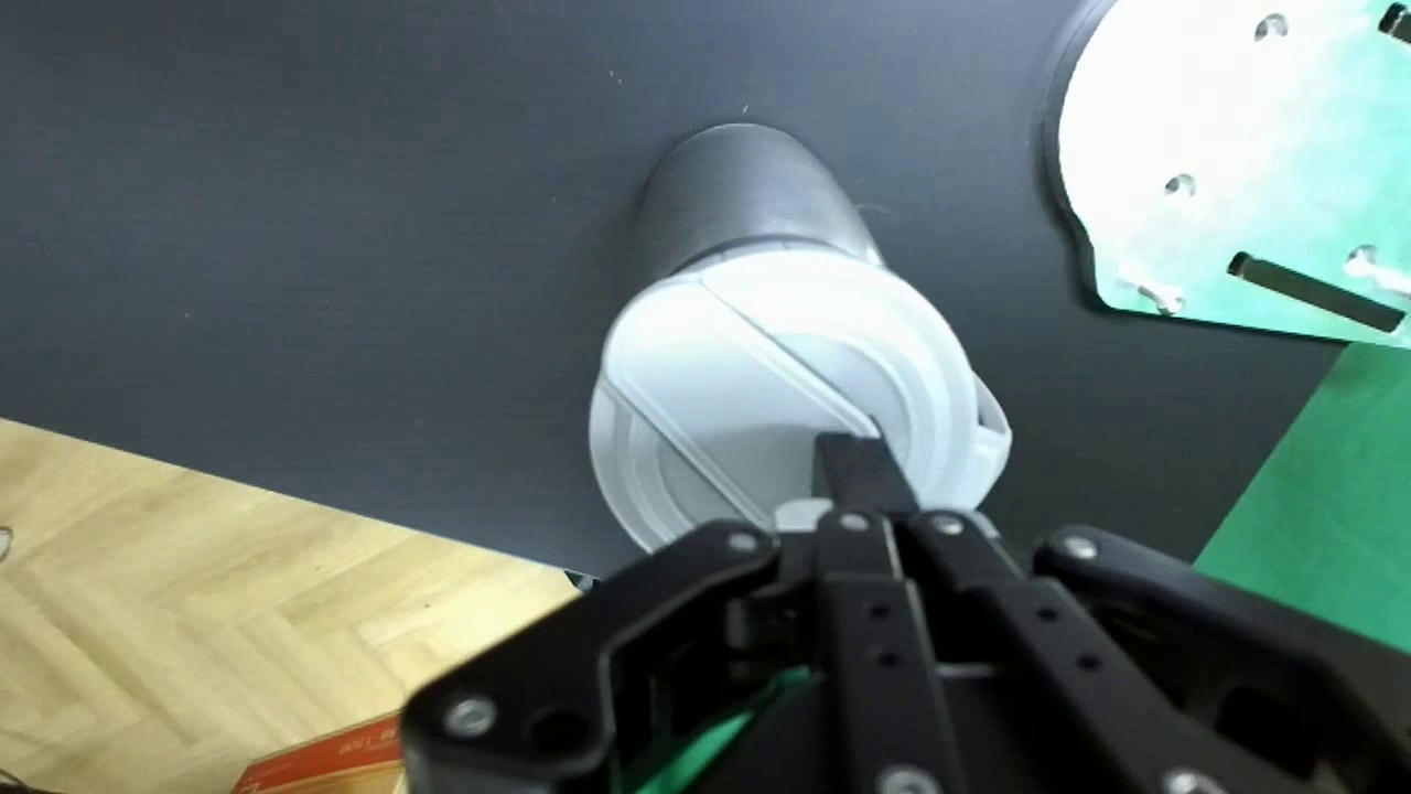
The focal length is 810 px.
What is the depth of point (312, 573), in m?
1.40
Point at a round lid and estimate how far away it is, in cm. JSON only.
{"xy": [776, 349], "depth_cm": 16.9}
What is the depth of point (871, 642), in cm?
9.1
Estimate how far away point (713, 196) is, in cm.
24.7
